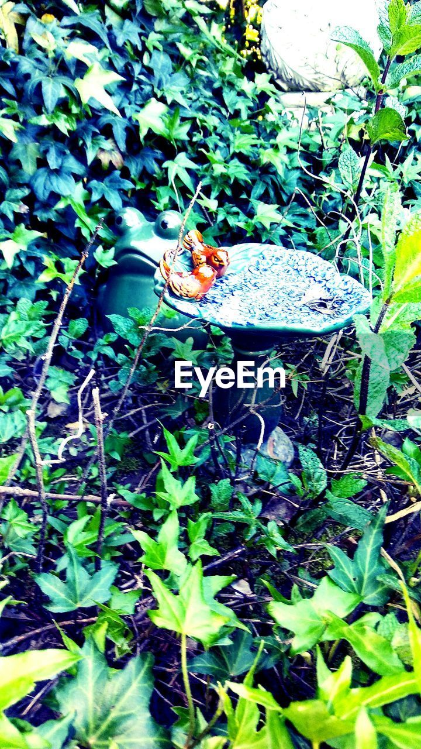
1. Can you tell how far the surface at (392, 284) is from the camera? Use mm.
511mm
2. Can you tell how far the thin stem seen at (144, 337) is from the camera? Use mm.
609mm
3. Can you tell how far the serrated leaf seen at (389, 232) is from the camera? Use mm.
520mm
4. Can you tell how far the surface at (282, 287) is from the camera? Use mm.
864mm
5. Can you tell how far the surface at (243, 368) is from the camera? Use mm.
893mm
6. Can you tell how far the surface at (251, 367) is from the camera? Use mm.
904mm
